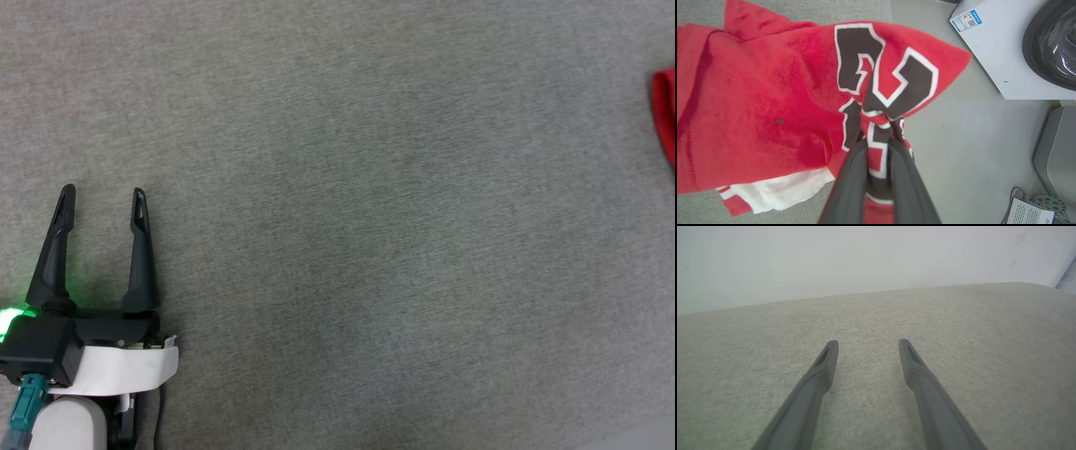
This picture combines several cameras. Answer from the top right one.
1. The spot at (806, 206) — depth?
That's 17.2cm.
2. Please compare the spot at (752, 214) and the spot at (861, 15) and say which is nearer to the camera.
Going with the spot at (752, 214).
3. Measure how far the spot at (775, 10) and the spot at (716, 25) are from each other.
I'd say 5.2cm.
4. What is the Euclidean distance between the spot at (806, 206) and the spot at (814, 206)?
Estimated: 0.9cm.
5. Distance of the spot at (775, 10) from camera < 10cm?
No.
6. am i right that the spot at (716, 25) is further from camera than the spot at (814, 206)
No.
